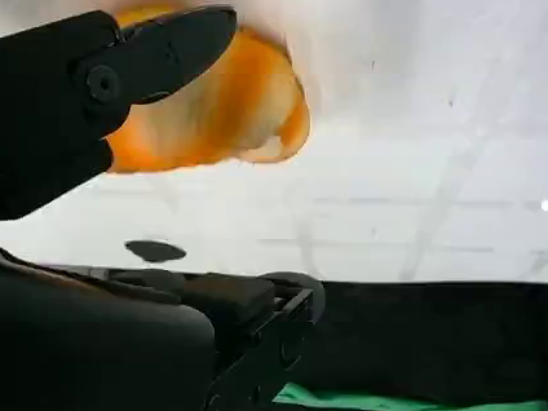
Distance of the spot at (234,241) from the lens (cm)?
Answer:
42.2 cm
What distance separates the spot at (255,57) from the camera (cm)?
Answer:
17.8 cm
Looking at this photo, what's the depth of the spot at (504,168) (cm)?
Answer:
26.9 cm
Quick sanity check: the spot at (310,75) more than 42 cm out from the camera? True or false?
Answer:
False
